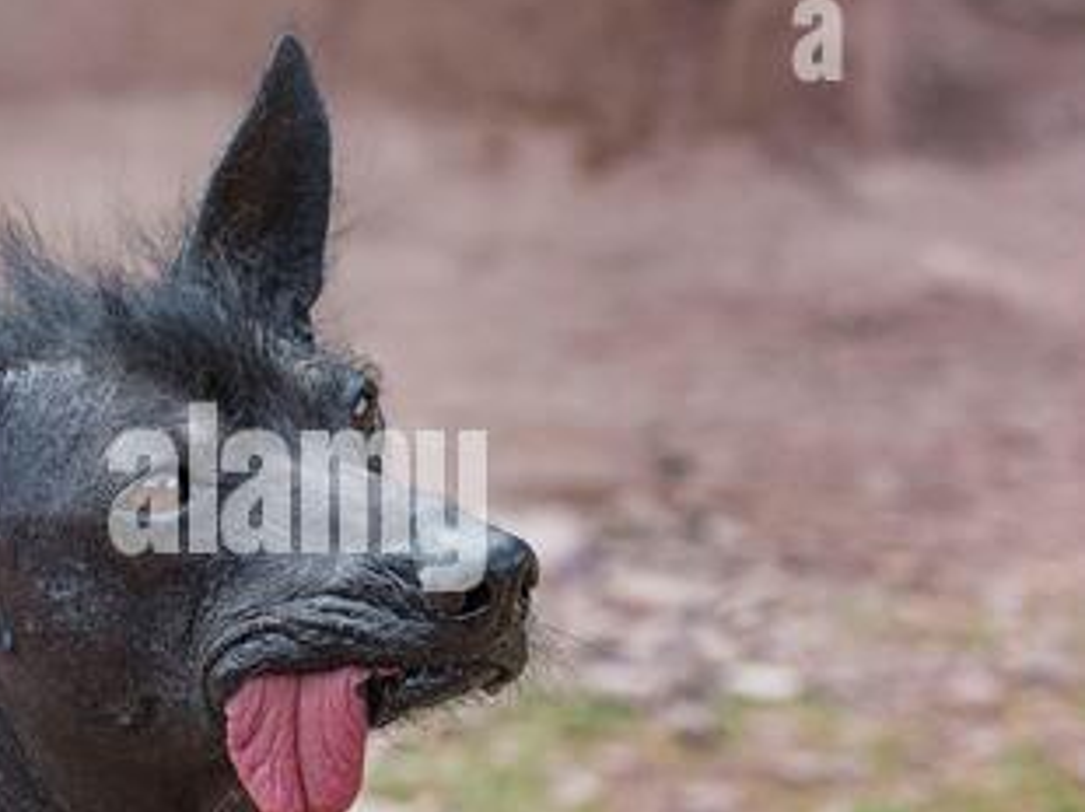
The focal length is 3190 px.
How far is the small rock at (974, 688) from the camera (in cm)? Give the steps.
Opposite edges: (945, 688), (1003, 688)
Physical span ≈ 10.5 cm
Span in the image = 1003 − 945 = 58 px
Distance = focal length × physical span ÷ span in the image = 3190 × 10.5 ÷ 58 = 577.5 cm
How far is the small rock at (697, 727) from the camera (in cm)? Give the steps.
Opposite edges: (663, 724), (723, 724)
Physical span ≈ 10.6 cm
Span in the image = 723 − 663 = 60 px
Distance = focal length × physical span ÷ span in the image = 3190 × 10.6 ÷ 60 = 563.6 cm
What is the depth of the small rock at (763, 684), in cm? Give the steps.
Opposite edges: (724, 682), (802, 682)
Physical span ≈ 14.0 cm
Span in the image = 802 − 724 = 78 px
Distance = focal length × physical span ÷ span in the image = 3190 × 14.0 ÷ 78 = 572.6 cm
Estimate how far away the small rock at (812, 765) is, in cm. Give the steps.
Opposite edges: (768, 768), (856, 768)
Physical span ≈ 14.9 cm
Span in the image = 856 − 768 = 88 px
Distance = focal length × physical span ÷ span in the image = 3190 × 14.9 ÷ 88 = 540.1 cm
